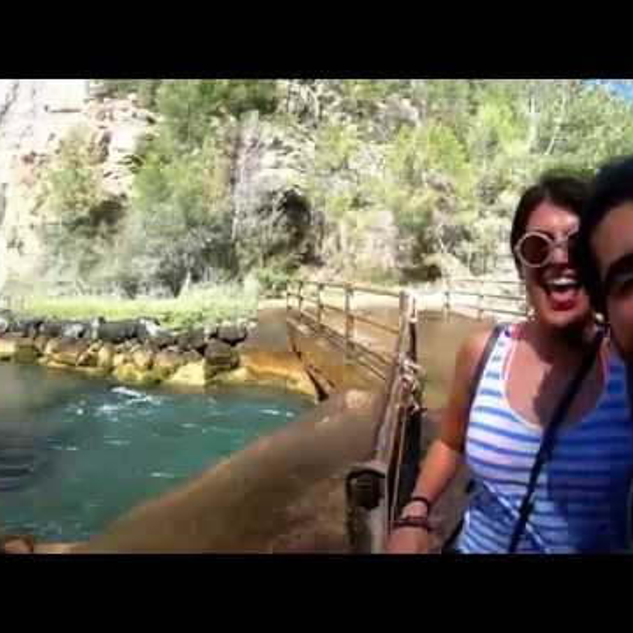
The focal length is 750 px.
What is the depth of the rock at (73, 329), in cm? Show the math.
Opposite edges: (61, 330), (85, 330)
Actual span ≈ 31.5 cm
Apparent span = 85 − 61 = 24 px
Depth = focal length × actual span ÷ apparent span = 750 × 31.5 ÷ 24 = 984.4 cm
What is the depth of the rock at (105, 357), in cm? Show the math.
Opposite edges: (107, 343), (103, 371)
Actual span ≈ 34.2 cm
Apparent span = √((107 − 103)² + (371 − 343)²) = 28 px
Depth = focal length × actual span ÷ apparent span = 750 × 34.2 ÷ 28 = 916.1 cm
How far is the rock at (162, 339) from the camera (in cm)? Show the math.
Opposite edges: (149, 339), (175, 339)
Actual span ≈ 32.2 cm
Apparent span = 175 − 149 = 26 px
Depth = focal length × actual span ÷ apparent span = 750 × 32.2 ÷ 26 = 928.8 cm
